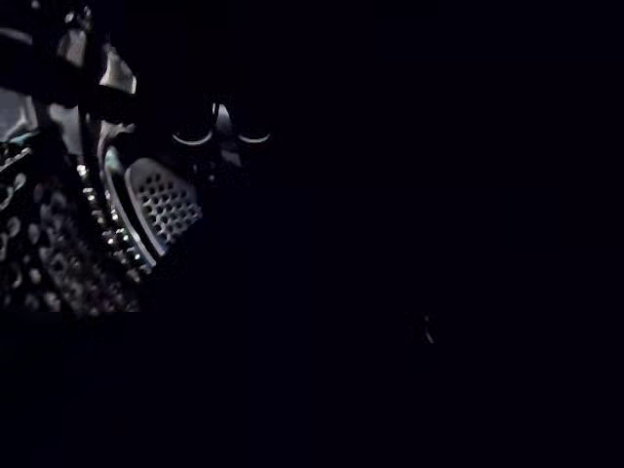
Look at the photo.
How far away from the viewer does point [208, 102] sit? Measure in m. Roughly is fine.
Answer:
0.10 m.
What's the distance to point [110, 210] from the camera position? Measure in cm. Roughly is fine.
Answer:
35 cm.
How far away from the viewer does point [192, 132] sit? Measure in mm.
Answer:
173 mm.
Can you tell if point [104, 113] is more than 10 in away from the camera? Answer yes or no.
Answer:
No.
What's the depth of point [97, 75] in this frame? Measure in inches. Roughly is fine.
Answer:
5 in.
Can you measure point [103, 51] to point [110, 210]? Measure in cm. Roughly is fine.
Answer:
30 cm.
